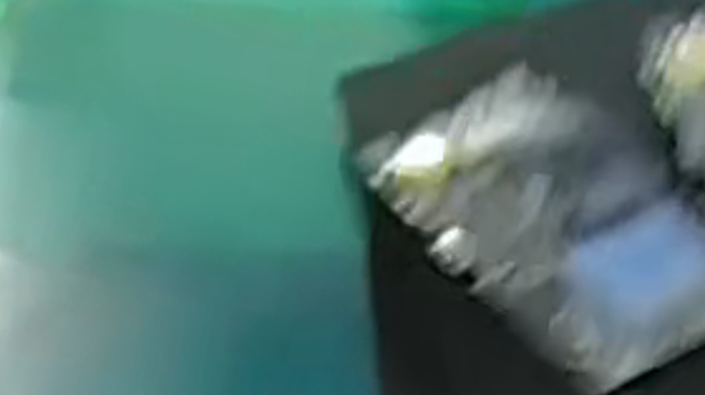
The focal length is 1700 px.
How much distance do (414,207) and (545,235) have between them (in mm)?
49

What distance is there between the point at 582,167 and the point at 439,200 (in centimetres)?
4.9

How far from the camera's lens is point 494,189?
564 millimetres

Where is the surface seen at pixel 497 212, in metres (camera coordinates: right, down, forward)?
(0.047, 0.005, 0.555)

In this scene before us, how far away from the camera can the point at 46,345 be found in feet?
1.900

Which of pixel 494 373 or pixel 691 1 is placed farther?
pixel 691 1

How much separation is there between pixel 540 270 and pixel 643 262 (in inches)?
1.27

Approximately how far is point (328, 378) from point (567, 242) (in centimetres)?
10.0

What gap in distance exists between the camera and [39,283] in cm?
59.7

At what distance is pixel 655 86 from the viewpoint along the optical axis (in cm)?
58.6

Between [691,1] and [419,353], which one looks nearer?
[419,353]

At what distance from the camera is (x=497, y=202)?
0.559 meters

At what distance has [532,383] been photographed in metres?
0.493

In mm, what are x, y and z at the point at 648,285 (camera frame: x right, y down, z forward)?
(89, 27, 511)

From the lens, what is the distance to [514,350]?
19.87 inches

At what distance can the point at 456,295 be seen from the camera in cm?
53.4

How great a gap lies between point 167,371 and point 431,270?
0.101 metres

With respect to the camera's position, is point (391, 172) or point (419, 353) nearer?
point (419, 353)

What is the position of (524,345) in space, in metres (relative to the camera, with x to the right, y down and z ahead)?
(0.051, 0.044, 0.503)

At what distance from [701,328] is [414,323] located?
91mm

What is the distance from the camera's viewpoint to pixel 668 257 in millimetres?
519
